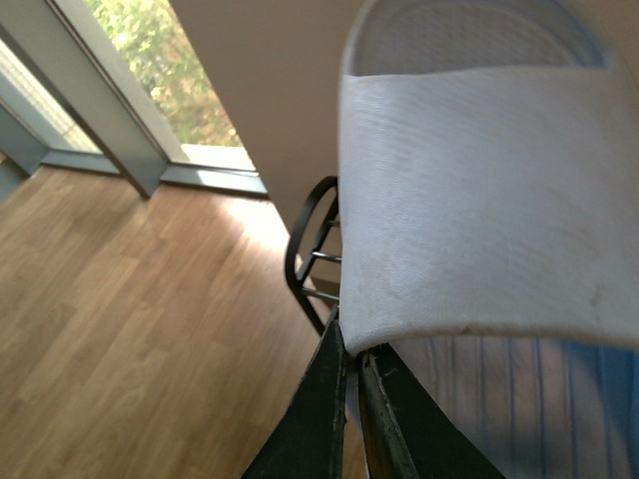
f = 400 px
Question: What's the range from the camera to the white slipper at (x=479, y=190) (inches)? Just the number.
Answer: 3.3

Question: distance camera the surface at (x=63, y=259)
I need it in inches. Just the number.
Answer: 58.7

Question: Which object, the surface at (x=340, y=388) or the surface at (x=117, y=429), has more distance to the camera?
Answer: surface at (x=117, y=429)

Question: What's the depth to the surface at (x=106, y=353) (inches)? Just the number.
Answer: 45.8

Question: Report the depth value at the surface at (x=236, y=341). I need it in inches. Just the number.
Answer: 42.7

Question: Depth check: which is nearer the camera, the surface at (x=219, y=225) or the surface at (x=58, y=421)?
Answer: surface at (x=58, y=421)

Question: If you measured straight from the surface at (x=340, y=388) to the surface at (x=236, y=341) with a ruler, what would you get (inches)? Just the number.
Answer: 41.9

